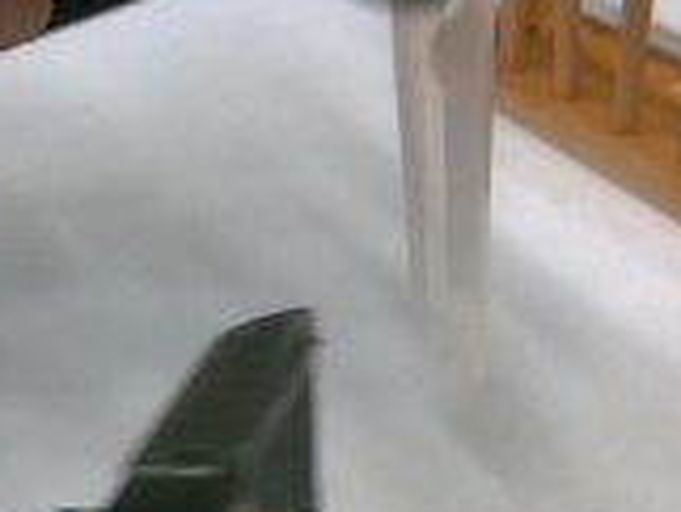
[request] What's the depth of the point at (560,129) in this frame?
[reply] 35.0 cm
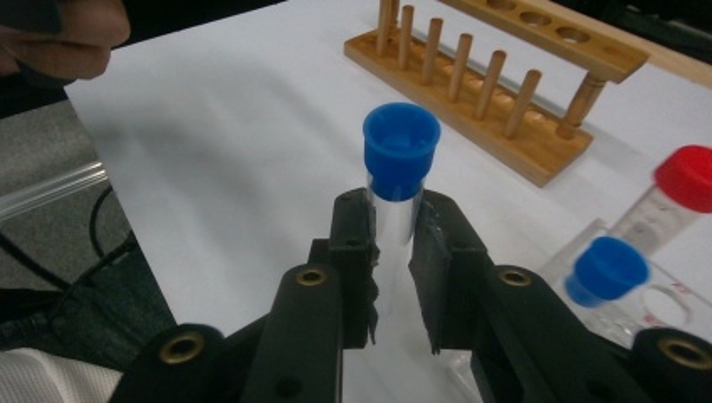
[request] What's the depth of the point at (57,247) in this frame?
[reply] 98.2 cm
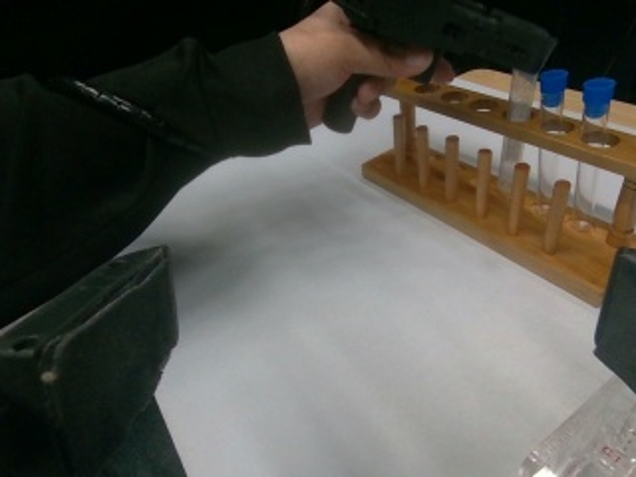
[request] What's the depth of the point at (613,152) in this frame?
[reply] 25.3 cm
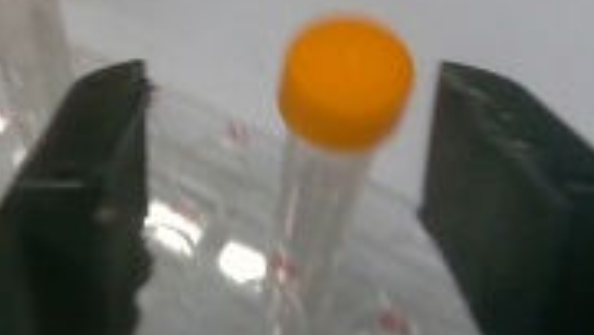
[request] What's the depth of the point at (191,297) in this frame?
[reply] 14.6 cm
